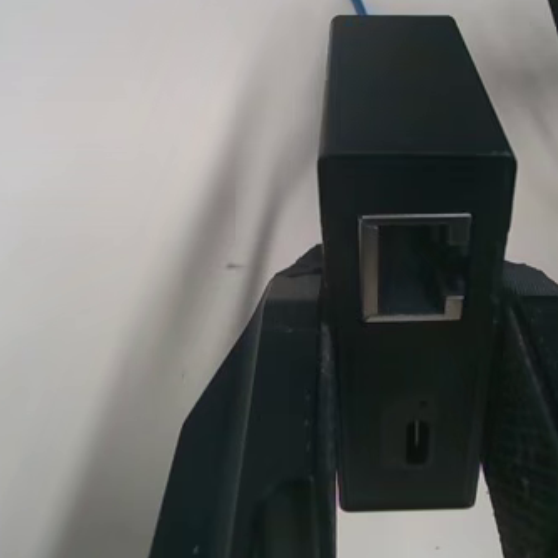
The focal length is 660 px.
Prompt: How much jaw opening does the small black box require, in metres? Round it.
Response: I'd estimate 0.02 m.

Prompt: Length of the small black box (longest side), in metres? Round it.
Response: I'd put the small black box at 0.07 m.

Prompt: How far does the small black box lie from the point of view of this shot, in metres? Round it.
Response: It's about 0.07 m away.

